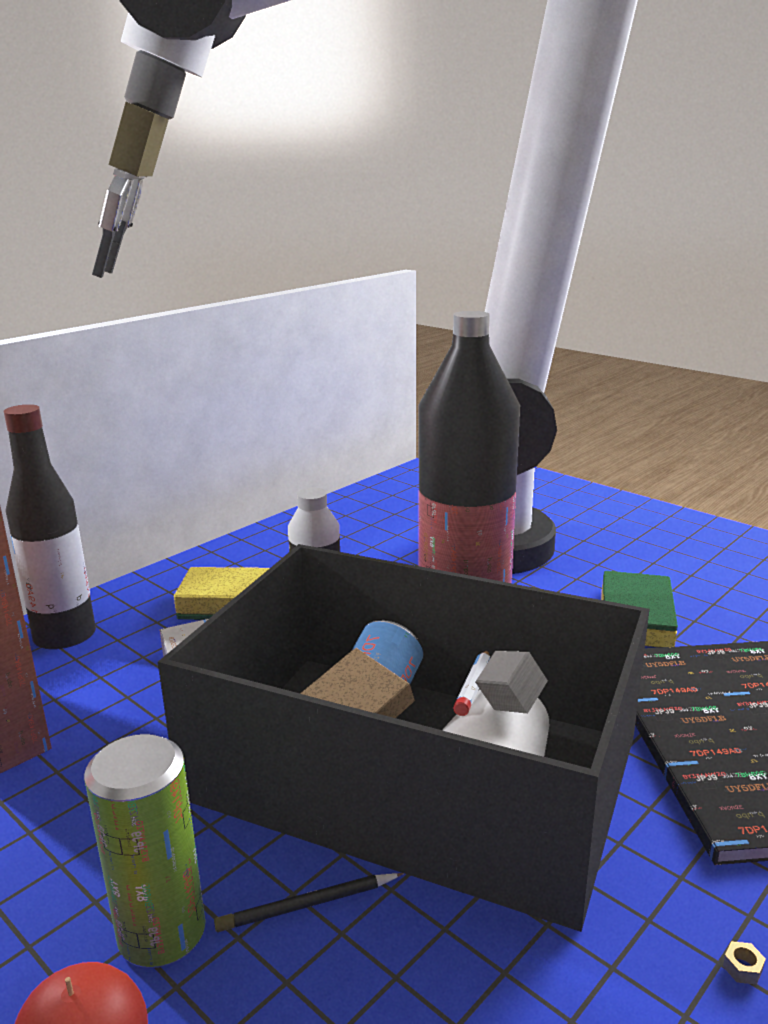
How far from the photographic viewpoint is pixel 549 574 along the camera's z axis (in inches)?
37.47

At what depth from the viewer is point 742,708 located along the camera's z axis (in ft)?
2.31

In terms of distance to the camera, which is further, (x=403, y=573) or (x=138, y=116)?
(x=138, y=116)

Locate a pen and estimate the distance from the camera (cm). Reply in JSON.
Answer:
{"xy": [301, 901], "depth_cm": 54.1}

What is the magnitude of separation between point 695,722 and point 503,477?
0.25 m

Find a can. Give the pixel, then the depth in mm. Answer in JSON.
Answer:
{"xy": [147, 848], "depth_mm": 468}

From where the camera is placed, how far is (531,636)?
69.0cm

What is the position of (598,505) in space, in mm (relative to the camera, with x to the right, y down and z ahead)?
(281, -9, 1125)

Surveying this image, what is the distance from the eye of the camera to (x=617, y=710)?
0.53 meters

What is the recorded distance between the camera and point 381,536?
3.440 feet

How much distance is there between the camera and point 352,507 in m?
1.13

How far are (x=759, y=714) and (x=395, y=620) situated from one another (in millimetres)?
307

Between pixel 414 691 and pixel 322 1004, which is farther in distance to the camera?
pixel 414 691

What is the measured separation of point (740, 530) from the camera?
1049 mm

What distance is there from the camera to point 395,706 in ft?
1.98

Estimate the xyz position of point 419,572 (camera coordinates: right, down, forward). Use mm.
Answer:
(29, 50, 710)

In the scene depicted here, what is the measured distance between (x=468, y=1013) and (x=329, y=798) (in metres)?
0.15

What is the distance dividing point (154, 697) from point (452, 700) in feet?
0.85

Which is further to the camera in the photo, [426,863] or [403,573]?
[403,573]
